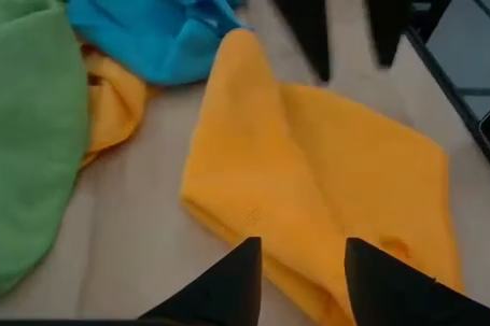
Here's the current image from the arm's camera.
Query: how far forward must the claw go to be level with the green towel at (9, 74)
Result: 14.1cm in the pointing direction.
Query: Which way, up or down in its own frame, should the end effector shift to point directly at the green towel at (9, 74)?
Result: Move up.
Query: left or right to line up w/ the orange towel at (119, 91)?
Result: Pretty sure it's left.
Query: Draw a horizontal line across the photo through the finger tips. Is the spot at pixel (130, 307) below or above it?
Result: The spot at pixel (130, 307) appears below the finger tips in the photo.
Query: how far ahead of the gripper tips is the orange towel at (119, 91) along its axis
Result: Close to 18.7cm.
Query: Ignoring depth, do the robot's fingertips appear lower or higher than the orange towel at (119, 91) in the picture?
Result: In the picture, the robot's fingertips appear lower than the orange towel at (119, 91).
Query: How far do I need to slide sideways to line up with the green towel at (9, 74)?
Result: 18.6cm to the left or so.
